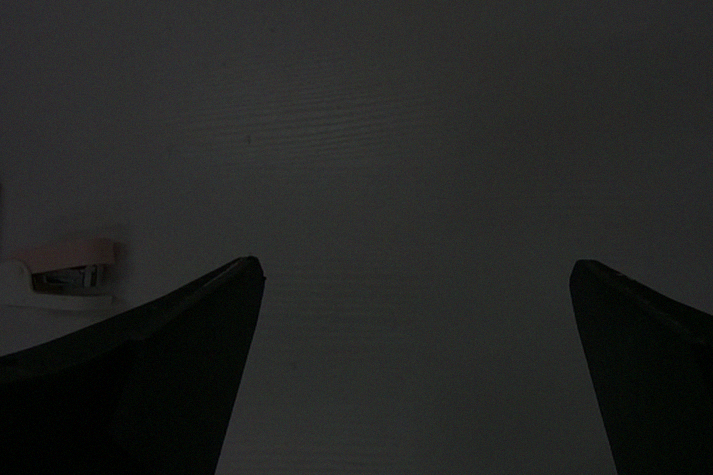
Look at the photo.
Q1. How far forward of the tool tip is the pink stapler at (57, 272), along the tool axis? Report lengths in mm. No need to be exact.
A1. 79 mm

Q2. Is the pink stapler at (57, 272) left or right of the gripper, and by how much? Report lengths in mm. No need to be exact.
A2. 203 mm to the left

